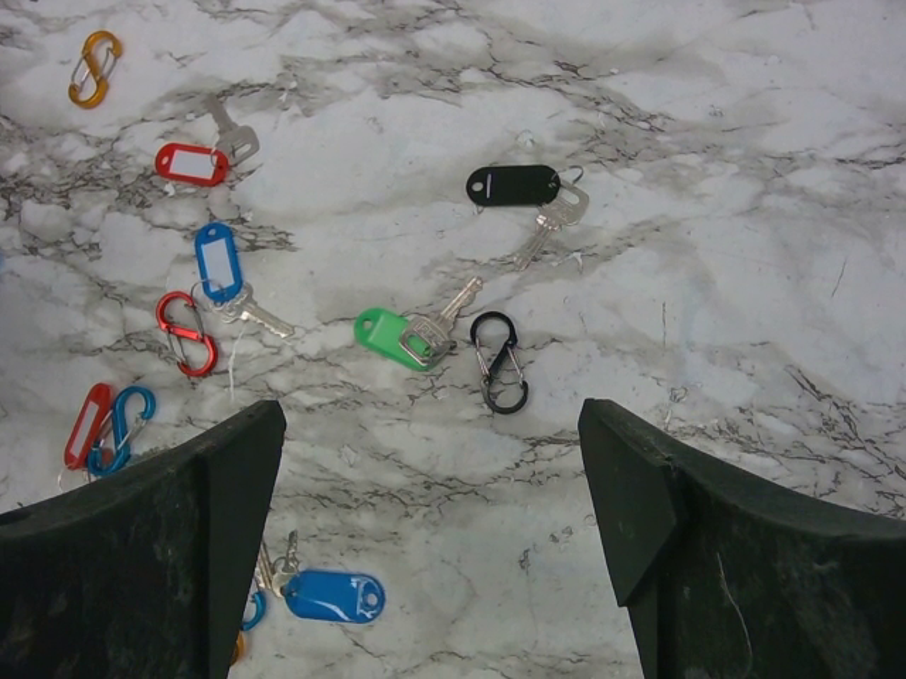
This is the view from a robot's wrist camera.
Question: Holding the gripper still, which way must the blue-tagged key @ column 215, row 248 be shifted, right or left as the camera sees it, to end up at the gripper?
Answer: right

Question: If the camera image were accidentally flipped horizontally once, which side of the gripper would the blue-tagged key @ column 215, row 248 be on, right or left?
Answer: right

